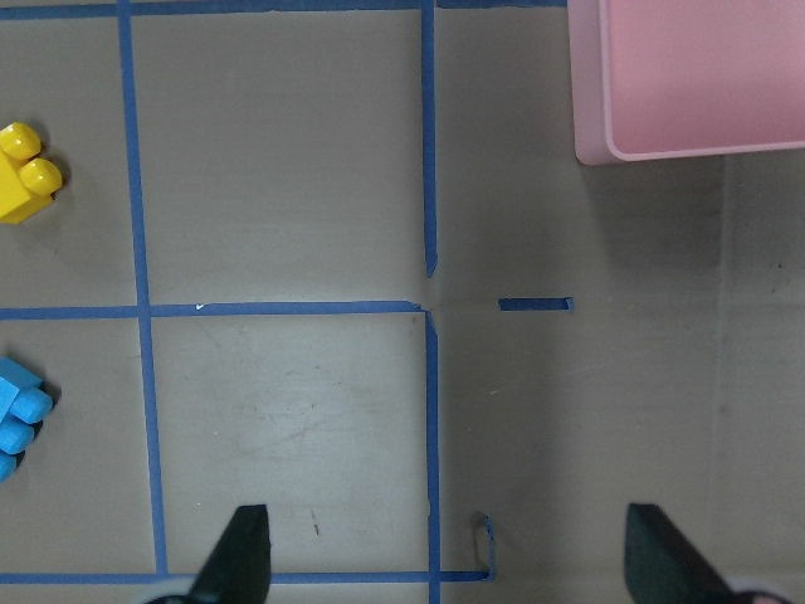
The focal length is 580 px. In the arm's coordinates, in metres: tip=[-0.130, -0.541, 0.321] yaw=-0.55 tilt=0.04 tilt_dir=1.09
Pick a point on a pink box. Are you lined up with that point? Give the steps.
Pink box: at (681, 78)
Where the gripper would land: (425, 345)
Gap right in the image ≈ 0.204 m
Gap up in the image ≈ 0.211 m
Image right, in the arm's axes = (cos(yaw), sin(yaw)) = (cos(-0.55), sin(-0.55)) = (0.853, -0.523)
Image up, in the arm's axes = (-sin(yaw), cos(yaw)) = (0.523, 0.853)
Move = gap right × image right + gap up × image up = 0.204 × (0.853, -0.523) + 0.211 × (0.523, 0.853) = (0.284, 0.073) m
Target = tip + move = (-0.130, -0.541) + (0.284, 0.073) = (0.154, -0.468) m
Length of the move = √(0.284² + 0.073²) = 0.293 m
Lined up (within 0.02 m)? 0.293 ≥ 0.02, so no
